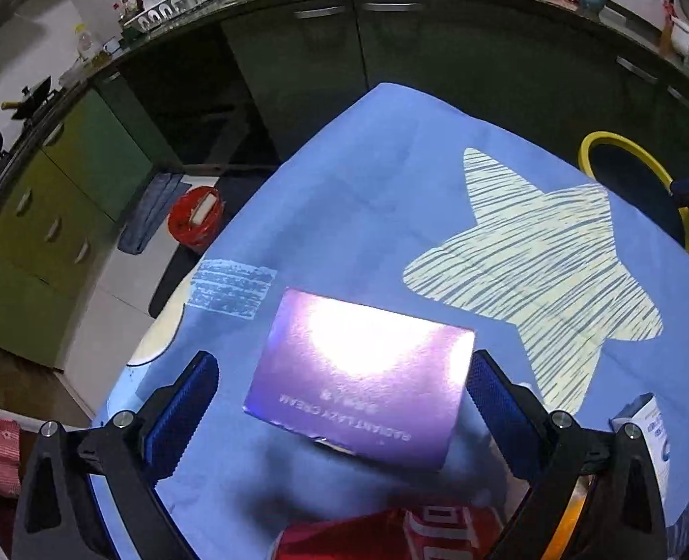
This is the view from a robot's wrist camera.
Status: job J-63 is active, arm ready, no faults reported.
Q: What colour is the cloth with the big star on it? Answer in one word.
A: Blue
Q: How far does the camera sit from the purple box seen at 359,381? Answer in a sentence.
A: From where the picture was taken, the purple box seen at 359,381 is about 10.2 centimeters away.
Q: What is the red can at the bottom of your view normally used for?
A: Holding a drink
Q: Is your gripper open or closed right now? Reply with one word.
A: Open
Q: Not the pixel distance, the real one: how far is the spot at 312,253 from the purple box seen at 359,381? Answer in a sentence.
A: The vector from the spot at 312,253 to the purple box seen at 359,381 has a length of 12.0 centimeters.
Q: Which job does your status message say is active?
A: The active job is J-63.
